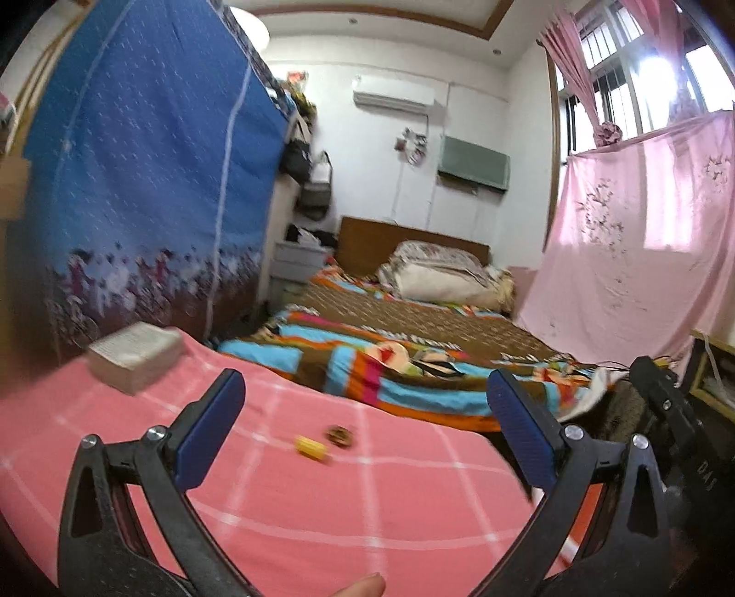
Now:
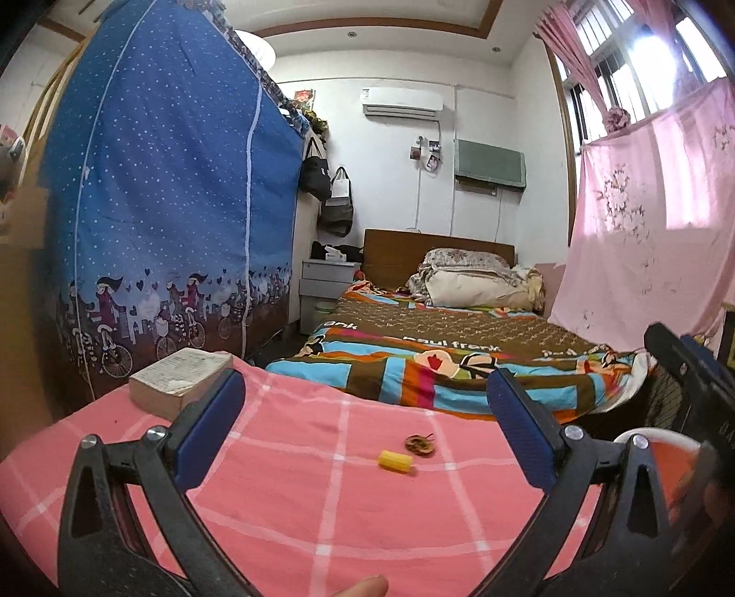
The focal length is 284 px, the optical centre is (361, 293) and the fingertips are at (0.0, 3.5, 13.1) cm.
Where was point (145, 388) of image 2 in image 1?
[101, 360]
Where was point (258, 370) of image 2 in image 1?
[203, 349]
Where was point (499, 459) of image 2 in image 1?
[419, 459]
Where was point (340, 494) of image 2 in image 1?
[255, 473]
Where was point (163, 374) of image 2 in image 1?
[117, 348]
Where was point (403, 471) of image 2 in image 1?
[318, 459]
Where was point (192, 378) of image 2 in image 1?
[142, 353]
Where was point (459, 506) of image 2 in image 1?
[366, 500]
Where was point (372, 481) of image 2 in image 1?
[288, 465]
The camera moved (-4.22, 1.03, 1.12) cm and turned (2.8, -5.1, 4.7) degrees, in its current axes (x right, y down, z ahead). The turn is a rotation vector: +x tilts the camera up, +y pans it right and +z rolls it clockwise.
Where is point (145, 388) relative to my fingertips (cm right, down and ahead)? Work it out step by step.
Match in image 1: (101, 360)
Lens distortion: too large to triangulate
Depth ~ 22.4 cm
Right of the camera ~ -23.2 cm
Down from the camera ~ 10.3 cm
Offset = (right, down, depth) - fingertips = (-23.2, 10.3, 22.4) - (0.0, 3.5, 13.1) = (-23.2, 6.8, 9.3) cm
Between the fingers? no
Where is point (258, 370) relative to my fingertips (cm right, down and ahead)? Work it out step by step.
Match in image 1: (203, 349)
Lens distortion: too large to triangulate
Depth ~ 35.1 cm
Right of the camera ~ -13.9 cm
Down from the camera ~ 10.4 cm
Offset = (right, down, depth) - fingertips = (-13.9, 10.4, 35.1) - (0.0, 3.5, 13.1) = (-13.9, 6.9, 22.0) cm
Between the fingers? no
